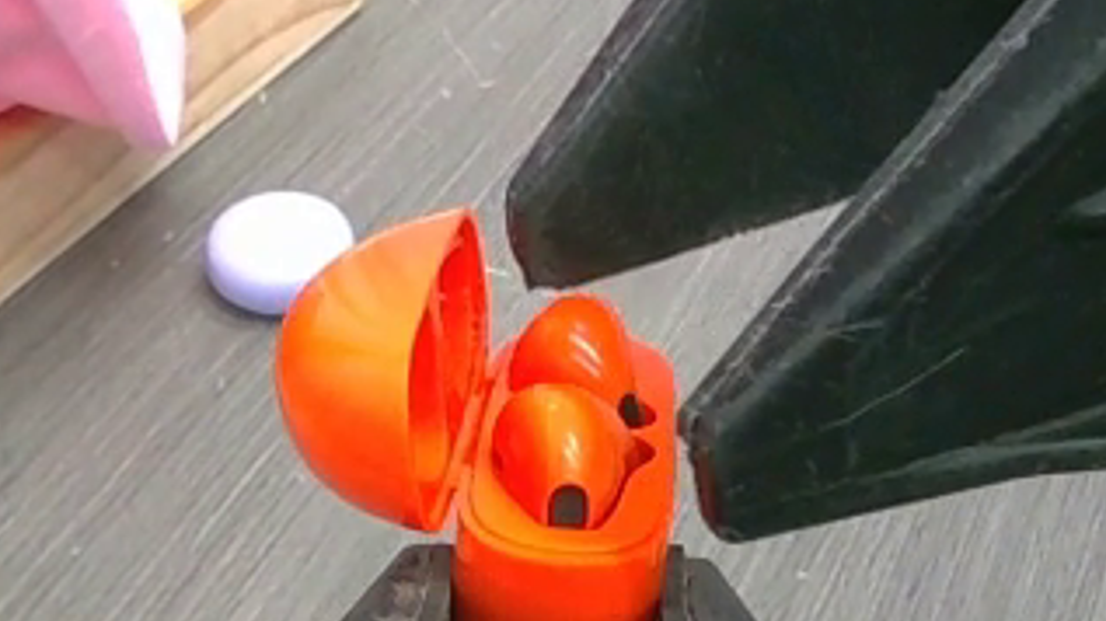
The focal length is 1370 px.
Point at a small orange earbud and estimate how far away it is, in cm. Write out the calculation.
Pixel: (566, 451)
Edges: (494, 422), (622, 486)
Span in the image = sqrt((622 - 494)^2 + (486 - 422)^2) = 143 px
Actual span ≈ 1.3 cm
Depth = focal length * actual span / span in the image = 1370 * 1.3 / 143 = 12.5 cm
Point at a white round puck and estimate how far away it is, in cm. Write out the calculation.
Pixel: (270, 242)
Edges: (221, 294), (320, 196)
Span in the image = sqrt((320 - 221)^2 + (294 - 196)^2) = 139 px
Actual span ≈ 4.8 cm
Depth = focal length * actual span / span in the image = 1370 * 4.8 / 139 = 47.3 cm
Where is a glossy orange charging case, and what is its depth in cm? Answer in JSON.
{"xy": [389, 368], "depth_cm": 12.0}
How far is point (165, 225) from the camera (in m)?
0.479
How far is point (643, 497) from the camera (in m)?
0.128
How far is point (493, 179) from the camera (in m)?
0.499
